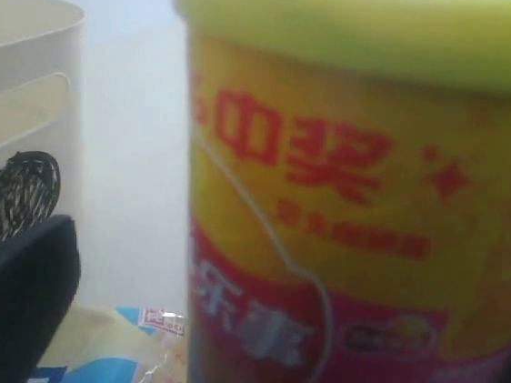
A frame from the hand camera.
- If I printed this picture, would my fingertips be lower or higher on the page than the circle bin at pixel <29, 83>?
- The fingertips are lower in the picture.
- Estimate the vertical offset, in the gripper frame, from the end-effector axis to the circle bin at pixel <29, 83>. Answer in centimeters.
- For the arm to point straight at the circle bin at pixel <29, 83>, its up/down shift in the gripper's own frame is 2.0 cm up.
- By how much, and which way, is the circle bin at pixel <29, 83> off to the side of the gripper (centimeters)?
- Roughly 12.3 cm left for the circle bin at pixel <29, 83>.
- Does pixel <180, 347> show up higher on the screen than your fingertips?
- No.
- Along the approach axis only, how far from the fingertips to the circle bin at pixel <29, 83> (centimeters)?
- Roughly 12.5 cm.
